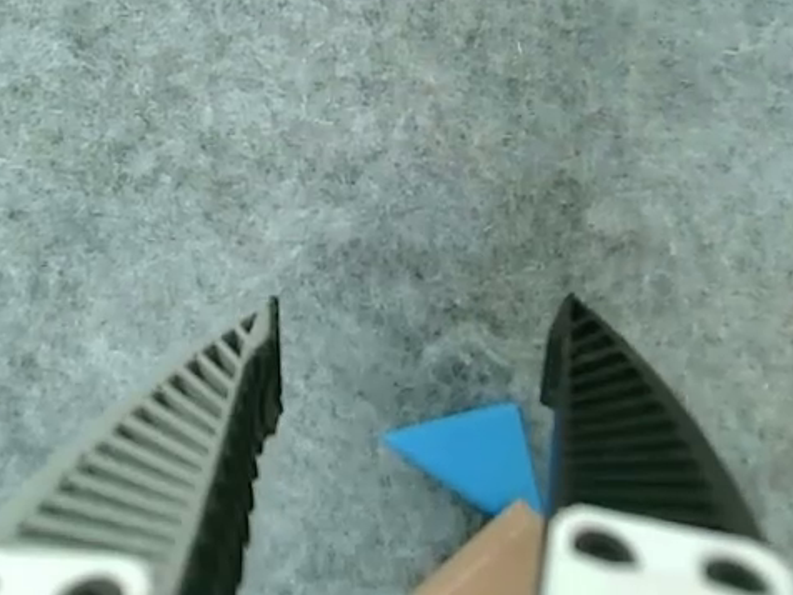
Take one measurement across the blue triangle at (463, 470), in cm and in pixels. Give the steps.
Real size ≈ 2.0 cm
Edge pixels: (449, 415), (472, 503)
Size in the image = √((472 − 449)² + (503 − 415)²) = 91 px
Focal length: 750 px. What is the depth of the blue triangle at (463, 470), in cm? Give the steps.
Depth = focal length × real size ÷ size in the image = 750 × 2.0 ÷ 91 = 16.5 cm
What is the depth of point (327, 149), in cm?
19.6
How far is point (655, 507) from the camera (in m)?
0.08
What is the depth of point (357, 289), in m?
0.19
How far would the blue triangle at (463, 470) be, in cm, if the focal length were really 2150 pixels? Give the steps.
Depth = focal length × real size ÷ size in the image = 2150 × 2.0 ÷ 91 = 47.3 cm
